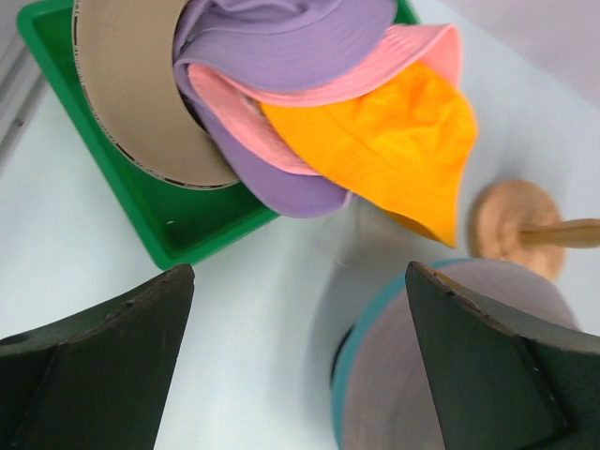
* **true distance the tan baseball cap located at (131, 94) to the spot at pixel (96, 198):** 6.0 inches
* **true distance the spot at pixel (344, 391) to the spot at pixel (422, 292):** 7.6 inches
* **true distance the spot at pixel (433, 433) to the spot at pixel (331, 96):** 11.7 inches
